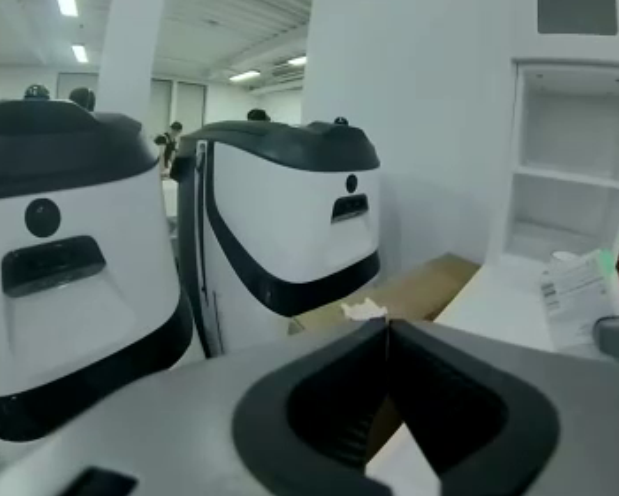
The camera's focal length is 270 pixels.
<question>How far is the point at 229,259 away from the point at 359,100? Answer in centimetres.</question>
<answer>89.7 centimetres</answer>
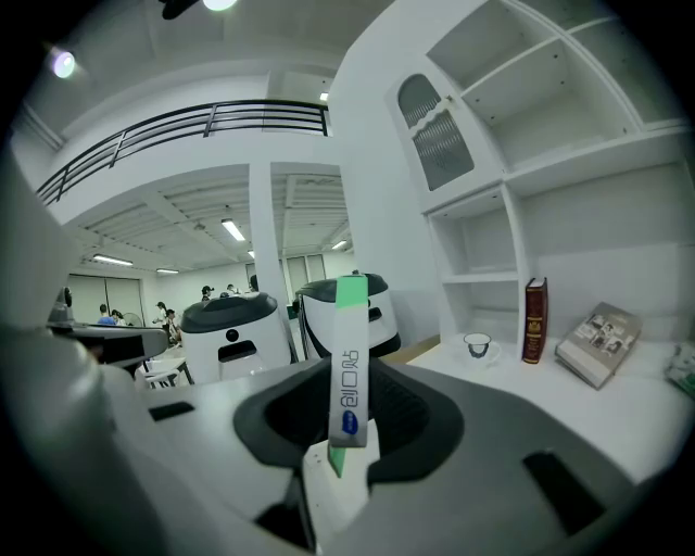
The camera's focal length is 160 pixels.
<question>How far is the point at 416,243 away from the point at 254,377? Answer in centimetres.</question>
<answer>105.1 centimetres</answer>
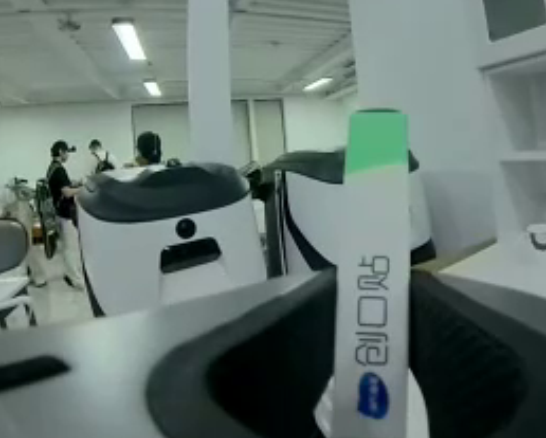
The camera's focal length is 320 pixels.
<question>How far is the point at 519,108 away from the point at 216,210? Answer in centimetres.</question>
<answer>95.8 centimetres</answer>
